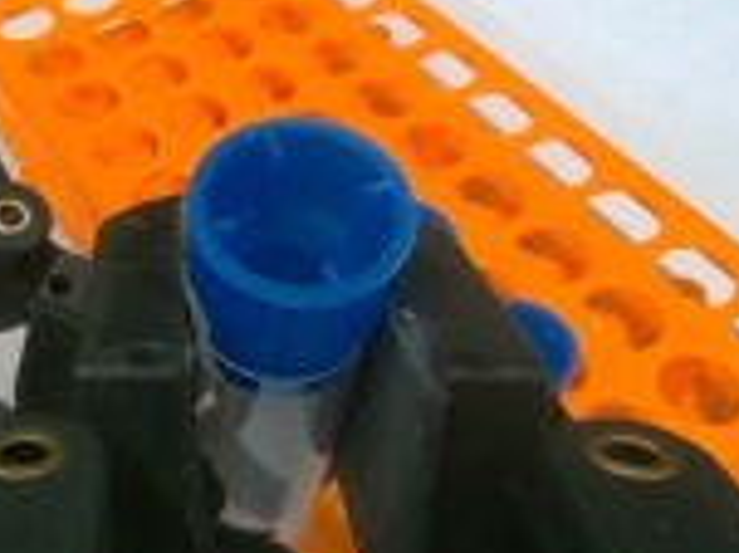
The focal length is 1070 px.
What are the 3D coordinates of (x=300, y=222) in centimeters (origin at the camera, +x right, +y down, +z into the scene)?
(-0.5, -0.3, 6.8)

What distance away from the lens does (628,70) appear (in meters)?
0.385

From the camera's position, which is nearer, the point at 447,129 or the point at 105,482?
the point at 105,482

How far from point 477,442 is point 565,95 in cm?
31.4

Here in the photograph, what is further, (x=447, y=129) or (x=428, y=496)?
(x=447, y=129)

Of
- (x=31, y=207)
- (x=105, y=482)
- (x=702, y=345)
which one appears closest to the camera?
(x=105, y=482)

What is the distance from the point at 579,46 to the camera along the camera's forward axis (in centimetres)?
39.3

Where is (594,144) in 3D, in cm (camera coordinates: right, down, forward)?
(5.6, -3.4, 28.8)

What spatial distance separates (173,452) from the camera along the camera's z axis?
73 mm

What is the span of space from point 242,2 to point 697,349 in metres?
0.164

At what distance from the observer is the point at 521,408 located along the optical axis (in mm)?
76

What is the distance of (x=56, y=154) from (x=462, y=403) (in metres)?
0.226

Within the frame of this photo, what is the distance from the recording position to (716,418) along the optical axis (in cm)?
24.7

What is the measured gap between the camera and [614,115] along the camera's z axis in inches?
14.57

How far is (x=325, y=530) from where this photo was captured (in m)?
0.217

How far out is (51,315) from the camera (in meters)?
0.121

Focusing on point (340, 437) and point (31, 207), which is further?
point (31, 207)

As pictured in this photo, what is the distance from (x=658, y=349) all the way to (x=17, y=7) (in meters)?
0.209

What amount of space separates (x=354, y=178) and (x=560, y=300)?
0.635 ft

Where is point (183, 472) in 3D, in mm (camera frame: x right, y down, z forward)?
(-13, 14, 74)

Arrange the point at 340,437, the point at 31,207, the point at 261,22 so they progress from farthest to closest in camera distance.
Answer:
1. the point at 261,22
2. the point at 31,207
3. the point at 340,437

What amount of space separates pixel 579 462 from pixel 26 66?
0.263 m

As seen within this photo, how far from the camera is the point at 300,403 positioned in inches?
3.16
